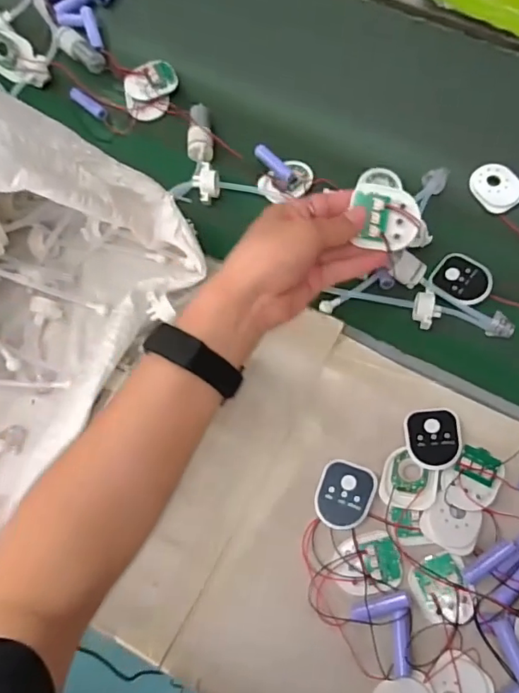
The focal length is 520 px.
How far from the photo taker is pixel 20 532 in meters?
0.330

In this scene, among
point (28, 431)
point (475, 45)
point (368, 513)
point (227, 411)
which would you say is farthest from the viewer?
point (475, 45)

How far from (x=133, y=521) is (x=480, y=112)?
0.626 metres

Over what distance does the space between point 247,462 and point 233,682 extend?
184 mm

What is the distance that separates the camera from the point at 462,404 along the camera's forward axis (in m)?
0.464

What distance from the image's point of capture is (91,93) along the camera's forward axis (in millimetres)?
685

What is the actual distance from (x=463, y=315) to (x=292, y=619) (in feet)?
1.056

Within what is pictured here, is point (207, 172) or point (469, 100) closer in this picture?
point (207, 172)

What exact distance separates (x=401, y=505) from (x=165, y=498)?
0.196 metres

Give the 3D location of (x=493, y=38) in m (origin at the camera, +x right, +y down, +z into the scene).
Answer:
(0.286, -0.369, 0.626)

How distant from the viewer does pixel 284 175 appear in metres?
0.584

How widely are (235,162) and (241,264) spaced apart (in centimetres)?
30.0

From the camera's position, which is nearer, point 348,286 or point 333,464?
point 333,464

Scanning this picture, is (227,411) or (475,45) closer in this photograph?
(227,411)

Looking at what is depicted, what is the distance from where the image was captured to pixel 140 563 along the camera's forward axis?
47.9 centimetres

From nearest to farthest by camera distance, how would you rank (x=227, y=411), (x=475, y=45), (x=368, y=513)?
1. (x=368, y=513)
2. (x=227, y=411)
3. (x=475, y=45)

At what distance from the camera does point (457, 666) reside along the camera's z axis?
1.257 ft

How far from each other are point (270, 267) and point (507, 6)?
0.528 metres

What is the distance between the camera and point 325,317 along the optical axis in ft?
1.681

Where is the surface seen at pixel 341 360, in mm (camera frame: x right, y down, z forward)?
(82, 15, 497)

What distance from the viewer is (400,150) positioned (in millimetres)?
665

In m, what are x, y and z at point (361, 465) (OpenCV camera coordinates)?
(0.097, 0.112, 0.470)

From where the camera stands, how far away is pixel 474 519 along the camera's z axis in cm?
41.5
